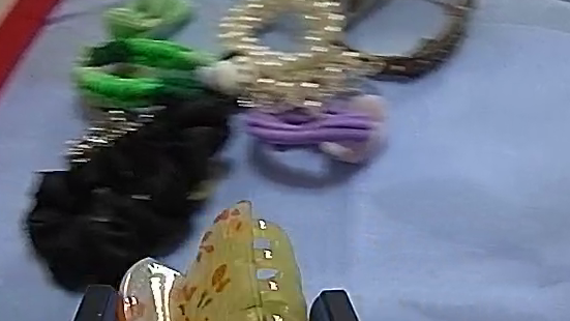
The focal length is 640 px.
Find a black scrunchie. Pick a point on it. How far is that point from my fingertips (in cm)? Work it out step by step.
Where the fingertips would meet: pixel (217, 317), depth ≈ 12.9 cm
Black scrunchie: pixel (125, 203), depth ≈ 21.6 cm
Forward = object depth - fingertip depth = 21.6 - 12.9 = 8.7 cm
Right of the fingertips ≈ -3.0 cm
Down from the fingertips ≈ -1.5 cm
Straight-line distance = √(forward² + right² + down²) = √(8.7² + (-3.0)² + (-1.5)²) = 9.3 cm
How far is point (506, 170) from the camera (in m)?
0.189
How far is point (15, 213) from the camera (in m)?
0.258
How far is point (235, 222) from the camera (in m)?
0.131
